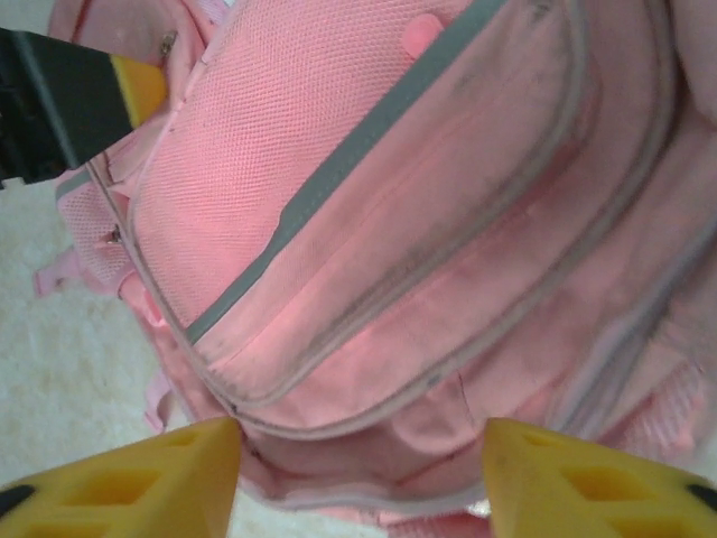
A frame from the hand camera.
Estimate the camera's range to the spot at (579, 498). Report lengths in mm.
61
Say how far the spot at (57, 109) is from the spot at (413, 504). Report lengths in mm.
226
Work out how far the spot at (138, 383) is from the spot at (345, 373). Report lengths in mm.
255
Tell me the distance from the viewpoint to the spot at (85, 133). Report lengths in mm.
207
The spot at (407, 482) to the spot at (85, 133), how far in mm?
213
